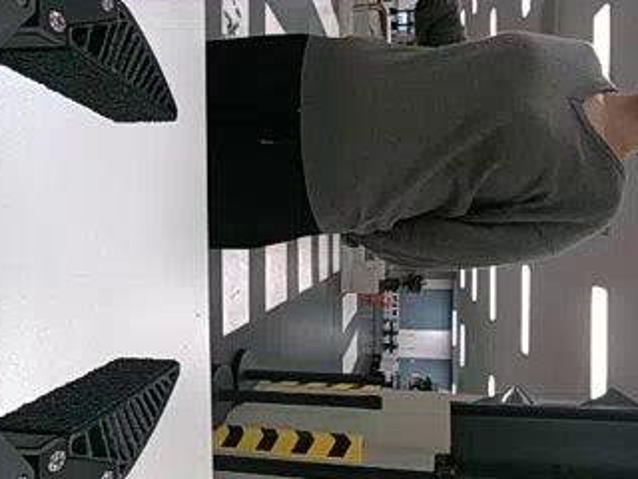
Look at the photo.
Operator: Seen from the camera, which is farther off, the surface at (262,26) or the surface at (264,454)? Use a full sentence.
Robot: Measured from the camera, the farther of the surface at (262,26) and the surface at (264,454) is the surface at (262,26).
Operator: Would you say the surface at (256,384) or the surface at (306,136) is farther from the camera? Use a full sentence.
Robot: Of the surface at (256,384) and the surface at (306,136), the one farther from the camera is the surface at (256,384).
Operator: Q: distance between the surface at (262,26) and the surface at (306,136)? Round it. Use a full sentence.
Robot: Measured point to point, the surface at (262,26) and the surface at (306,136) are 2.6 metres apart.
Operator: depth check: the surface at (497,326) vs the surface at (525,296), which is farther
Use a full sentence.
Robot: When the surface at (497,326) and the surface at (525,296) are compared by camera distance, the farther is the surface at (497,326).
Operator: How far is the surface at (609,190) from where the picture was taken? Round it. Use a full sentence.
Robot: The z-distance from the camera to the surface at (609,190) is 0.7 metres.
